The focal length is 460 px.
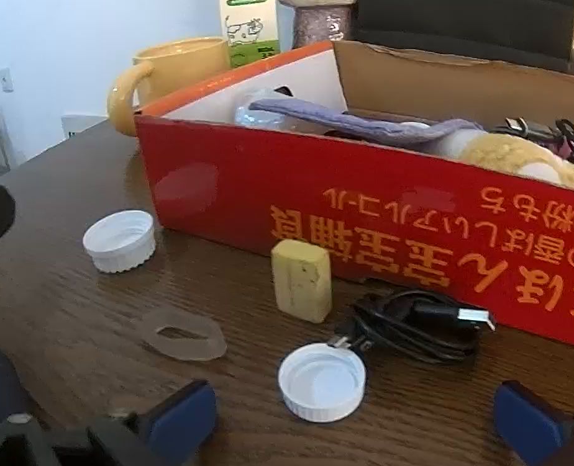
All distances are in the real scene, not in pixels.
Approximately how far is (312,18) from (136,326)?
49.7cm

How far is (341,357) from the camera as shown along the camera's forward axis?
0.16 m

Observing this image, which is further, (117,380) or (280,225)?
(280,225)

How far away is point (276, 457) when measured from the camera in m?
0.14

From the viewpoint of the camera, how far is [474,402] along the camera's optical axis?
147 mm

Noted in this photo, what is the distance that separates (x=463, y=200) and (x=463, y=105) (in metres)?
0.23

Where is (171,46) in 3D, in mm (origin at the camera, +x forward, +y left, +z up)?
(461, 129, 202)

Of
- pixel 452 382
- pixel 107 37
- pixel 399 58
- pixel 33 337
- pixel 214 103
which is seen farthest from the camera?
pixel 107 37

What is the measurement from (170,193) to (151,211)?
0.05m

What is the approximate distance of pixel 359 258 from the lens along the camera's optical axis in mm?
200

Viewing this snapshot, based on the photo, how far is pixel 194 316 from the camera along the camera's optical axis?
201 millimetres

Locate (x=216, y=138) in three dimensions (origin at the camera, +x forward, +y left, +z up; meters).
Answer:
(0.207, 0.033, 0.043)

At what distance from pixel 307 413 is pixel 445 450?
0.05 metres

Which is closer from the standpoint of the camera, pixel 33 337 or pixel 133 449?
pixel 133 449

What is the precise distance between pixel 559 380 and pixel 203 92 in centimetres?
24.8

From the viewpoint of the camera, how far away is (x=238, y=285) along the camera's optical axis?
8.59 inches

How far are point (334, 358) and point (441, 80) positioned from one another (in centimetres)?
28.2

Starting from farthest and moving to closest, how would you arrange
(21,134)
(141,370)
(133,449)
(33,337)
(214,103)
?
(21,134)
(214,103)
(33,337)
(141,370)
(133,449)

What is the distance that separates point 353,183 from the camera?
180mm

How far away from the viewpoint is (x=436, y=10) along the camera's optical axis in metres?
0.47

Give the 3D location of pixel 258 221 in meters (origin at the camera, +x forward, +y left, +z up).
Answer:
(0.222, 0.014, 0.006)

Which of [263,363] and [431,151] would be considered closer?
[263,363]

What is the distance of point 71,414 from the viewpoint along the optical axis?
0.524 ft
